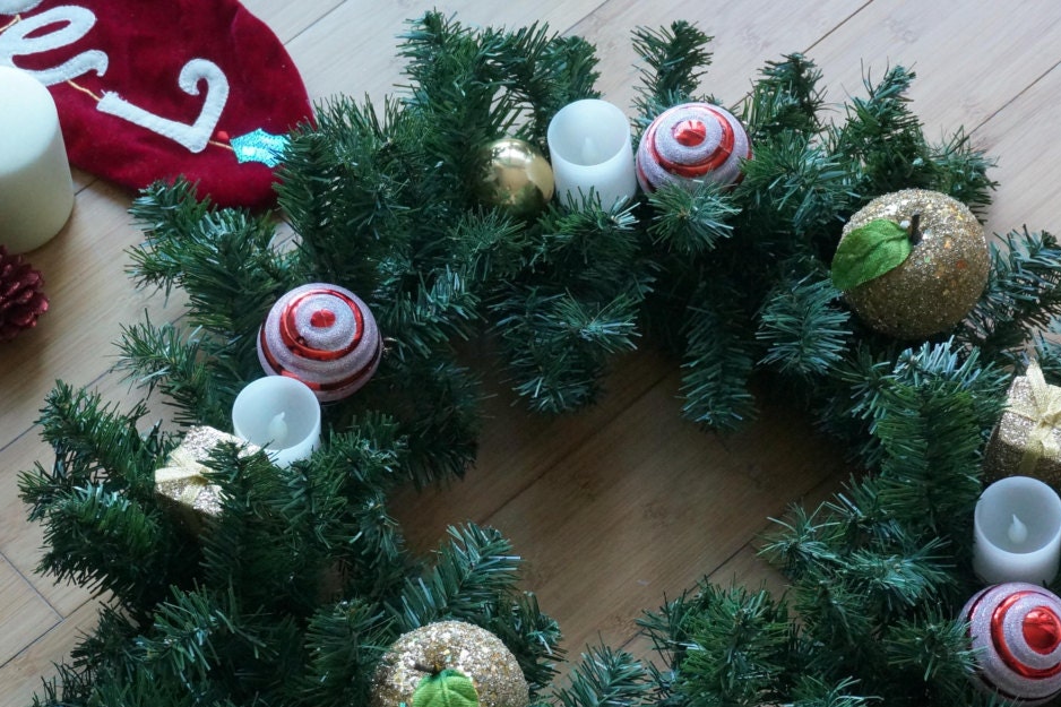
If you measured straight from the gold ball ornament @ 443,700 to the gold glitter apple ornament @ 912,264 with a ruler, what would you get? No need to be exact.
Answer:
around 0.32 metres
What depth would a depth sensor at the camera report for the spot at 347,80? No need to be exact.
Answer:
around 1.29 metres
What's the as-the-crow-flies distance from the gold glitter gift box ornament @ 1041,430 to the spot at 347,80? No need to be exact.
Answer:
around 0.45 metres
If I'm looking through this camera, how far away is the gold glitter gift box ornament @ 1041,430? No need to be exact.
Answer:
around 1.08 metres
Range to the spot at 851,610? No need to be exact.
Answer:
around 1.04 metres
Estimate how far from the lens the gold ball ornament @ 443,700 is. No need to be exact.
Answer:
around 1.01 metres
